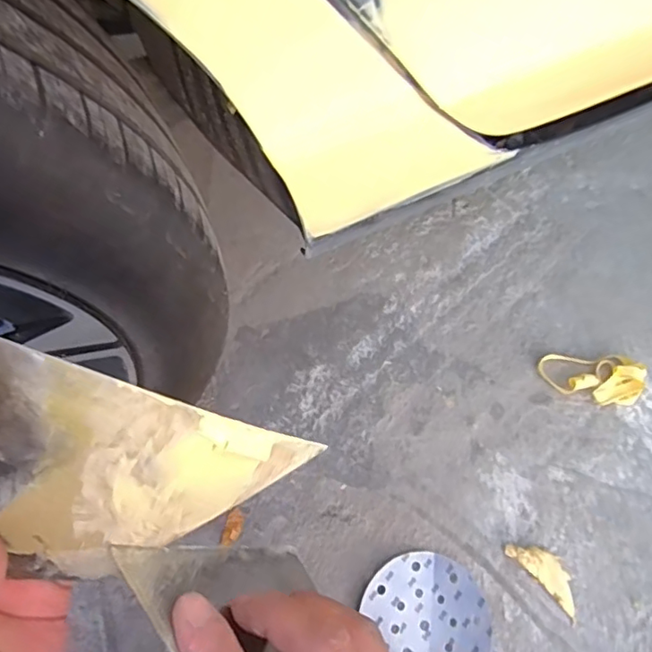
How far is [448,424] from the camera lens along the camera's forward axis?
69.6 centimetres

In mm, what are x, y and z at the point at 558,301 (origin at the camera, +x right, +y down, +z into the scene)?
(311, -33, 760)

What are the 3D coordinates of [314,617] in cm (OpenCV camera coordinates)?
(-0.5, 11.9, 23.3)

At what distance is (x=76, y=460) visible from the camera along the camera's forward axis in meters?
0.18

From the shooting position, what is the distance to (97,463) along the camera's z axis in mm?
190

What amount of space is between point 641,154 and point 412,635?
73.8 centimetres

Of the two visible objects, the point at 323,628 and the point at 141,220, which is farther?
the point at 141,220

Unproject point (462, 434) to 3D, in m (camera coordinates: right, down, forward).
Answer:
(0.167, 0.133, 0.692)

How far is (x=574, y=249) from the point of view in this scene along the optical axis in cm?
79.0

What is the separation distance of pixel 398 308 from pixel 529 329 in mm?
174

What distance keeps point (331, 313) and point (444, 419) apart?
0.655ft

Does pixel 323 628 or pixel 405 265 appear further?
pixel 405 265

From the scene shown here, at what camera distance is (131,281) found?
1.142 ft

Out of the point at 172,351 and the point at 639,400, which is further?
the point at 639,400

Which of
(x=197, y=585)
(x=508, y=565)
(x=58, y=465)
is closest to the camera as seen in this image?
(x=58, y=465)

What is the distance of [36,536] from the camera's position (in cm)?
20.7

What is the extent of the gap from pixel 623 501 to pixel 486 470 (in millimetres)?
159

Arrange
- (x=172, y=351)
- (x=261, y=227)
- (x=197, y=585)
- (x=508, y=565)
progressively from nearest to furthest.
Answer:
(x=197, y=585), (x=172, y=351), (x=508, y=565), (x=261, y=227)

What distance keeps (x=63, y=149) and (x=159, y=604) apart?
207mm

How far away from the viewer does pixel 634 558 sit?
2.088 ft

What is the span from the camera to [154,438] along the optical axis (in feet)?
0.64

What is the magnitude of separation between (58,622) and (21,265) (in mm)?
176

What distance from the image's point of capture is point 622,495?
662mm
